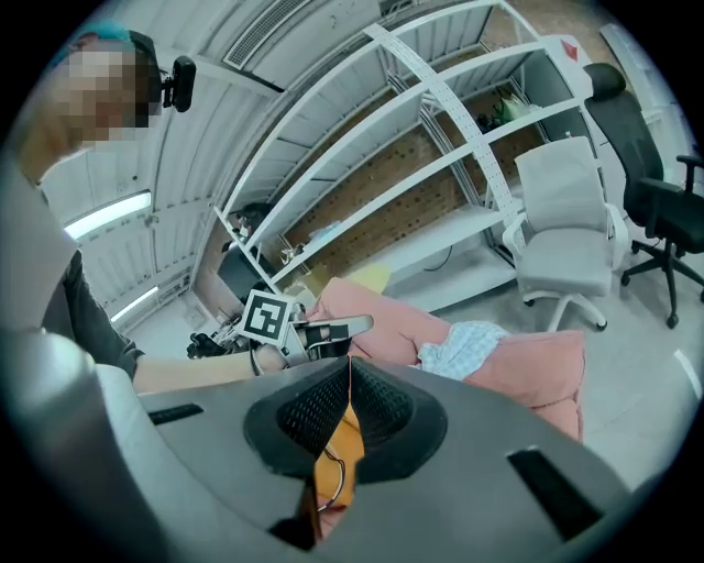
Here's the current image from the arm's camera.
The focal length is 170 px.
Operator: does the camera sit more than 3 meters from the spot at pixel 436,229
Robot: No.
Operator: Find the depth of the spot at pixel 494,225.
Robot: About 1.21 meters.
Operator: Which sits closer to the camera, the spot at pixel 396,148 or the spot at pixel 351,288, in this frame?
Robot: The spot at pixel 351,288.
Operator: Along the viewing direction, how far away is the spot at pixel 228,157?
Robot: About 1.76 meters.
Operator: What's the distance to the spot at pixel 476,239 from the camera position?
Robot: About 1.35 meters.
